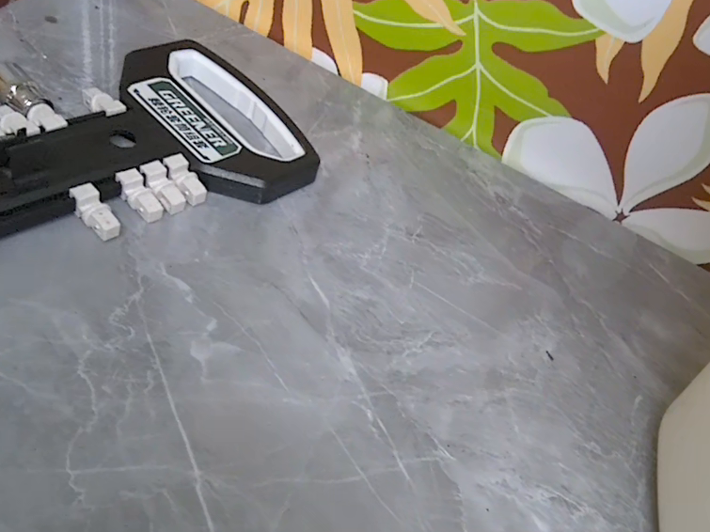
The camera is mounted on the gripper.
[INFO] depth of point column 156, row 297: 330 mm
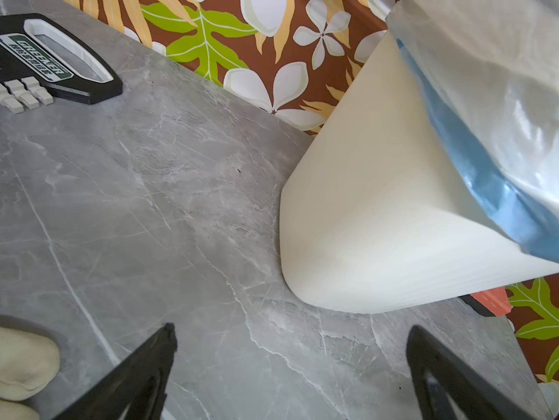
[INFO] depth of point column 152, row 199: 281 mm
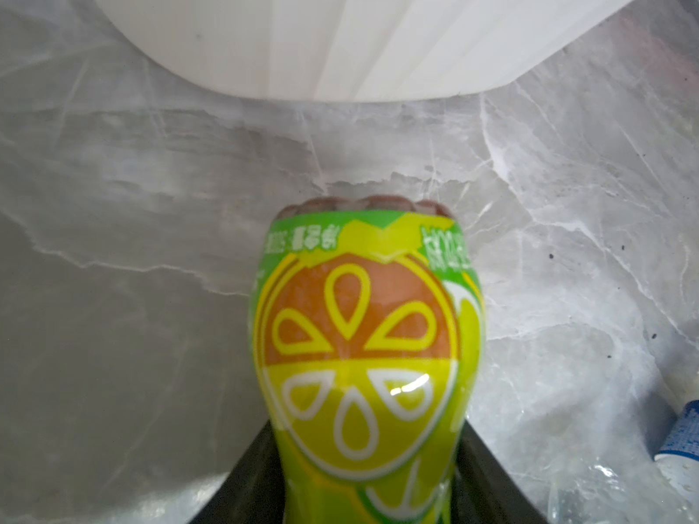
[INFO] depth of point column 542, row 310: 159 mm
